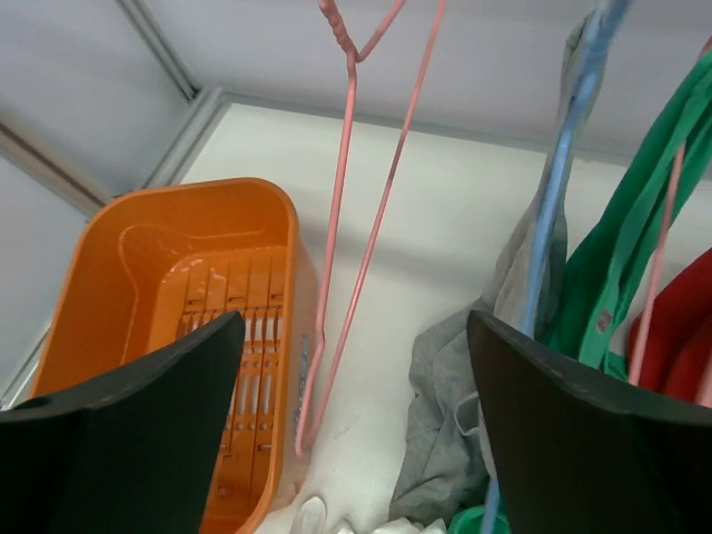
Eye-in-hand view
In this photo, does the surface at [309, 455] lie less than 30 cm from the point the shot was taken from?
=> no
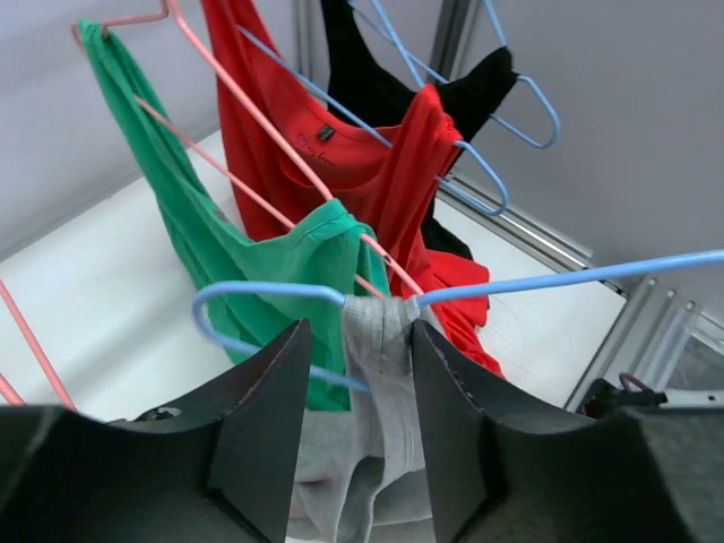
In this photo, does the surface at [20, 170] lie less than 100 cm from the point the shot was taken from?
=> yes
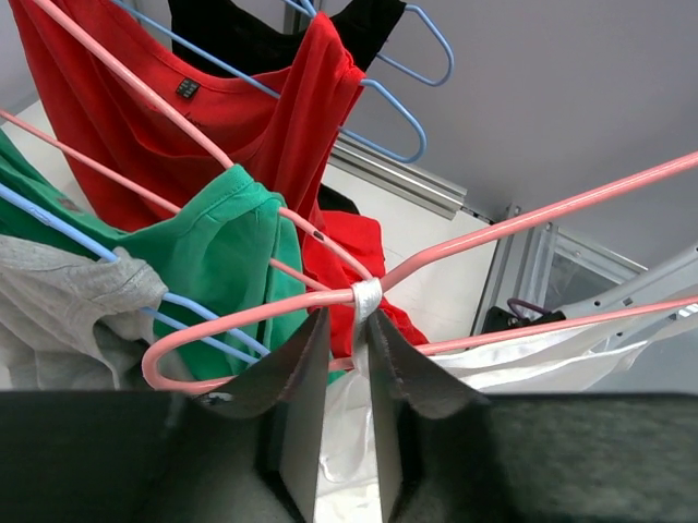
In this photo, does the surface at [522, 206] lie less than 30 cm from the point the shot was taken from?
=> no
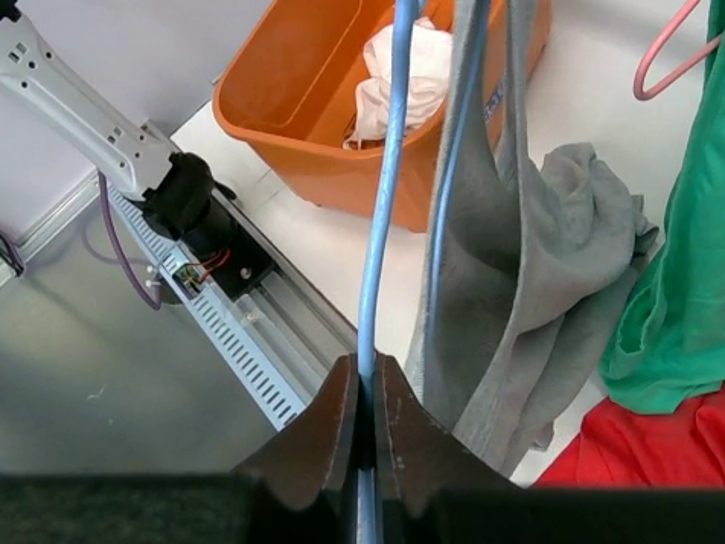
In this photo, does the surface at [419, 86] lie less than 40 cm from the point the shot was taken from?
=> no
